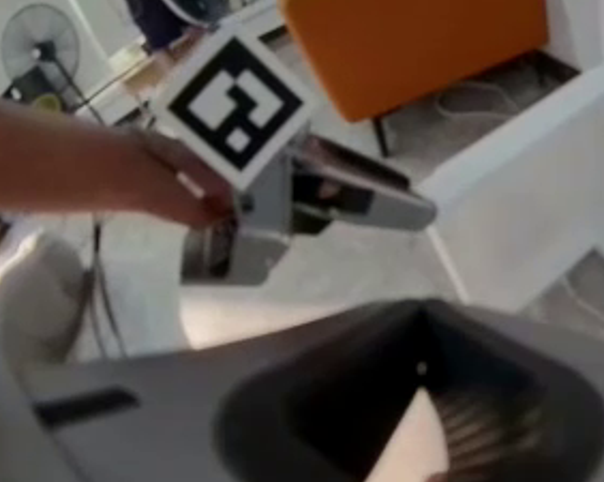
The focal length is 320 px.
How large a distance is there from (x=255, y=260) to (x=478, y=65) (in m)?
0.841

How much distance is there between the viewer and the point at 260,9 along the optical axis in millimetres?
2571

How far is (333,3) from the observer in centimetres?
60.9

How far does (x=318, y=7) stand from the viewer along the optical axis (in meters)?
0.621

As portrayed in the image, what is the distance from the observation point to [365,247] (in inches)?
31.42

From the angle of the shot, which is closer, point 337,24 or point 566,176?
point 566,176

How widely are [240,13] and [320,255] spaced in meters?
2.799

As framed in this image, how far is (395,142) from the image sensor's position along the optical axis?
3.151ft

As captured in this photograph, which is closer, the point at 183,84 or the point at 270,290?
the point at 183,84

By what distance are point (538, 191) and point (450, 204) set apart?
125 millimetres

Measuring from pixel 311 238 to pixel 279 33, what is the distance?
8.742ft

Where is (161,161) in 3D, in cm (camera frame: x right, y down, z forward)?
(-8.7, -4.4, 20.1)

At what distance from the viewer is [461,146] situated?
0.797m

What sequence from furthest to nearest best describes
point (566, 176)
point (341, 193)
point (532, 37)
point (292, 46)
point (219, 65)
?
point (292, 46) → point (532, 37) → point (566, 176) → point (341, 193) → point (219, 65)

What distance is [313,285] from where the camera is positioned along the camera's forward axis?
0.823 meters

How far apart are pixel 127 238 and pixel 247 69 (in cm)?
155.1

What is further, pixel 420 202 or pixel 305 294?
pixel 305 294

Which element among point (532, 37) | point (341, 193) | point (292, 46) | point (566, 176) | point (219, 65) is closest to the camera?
point (219, 65)

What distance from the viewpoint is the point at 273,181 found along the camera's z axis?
0.618 ft

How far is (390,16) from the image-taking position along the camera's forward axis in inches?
24.40

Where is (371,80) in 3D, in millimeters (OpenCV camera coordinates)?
(164, -413, 758)

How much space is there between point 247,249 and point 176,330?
907 millimetres

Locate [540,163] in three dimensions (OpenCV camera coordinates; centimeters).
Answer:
(22.7, -6.5, 24.8)
